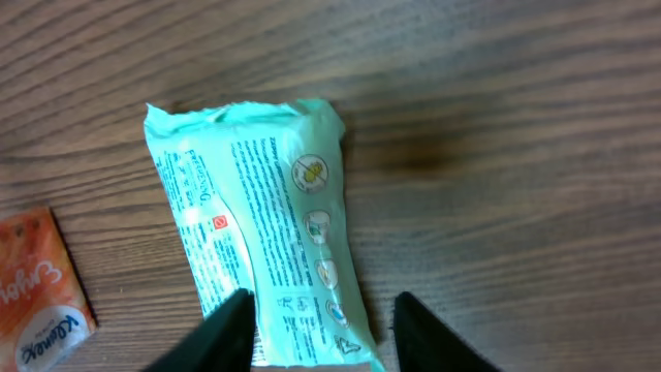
> To point my fingers straight at the teal packet, up or down in my image?
up
> Lateral offset, tool tip to the teal packet? I need it in millimetres.
30 mm left
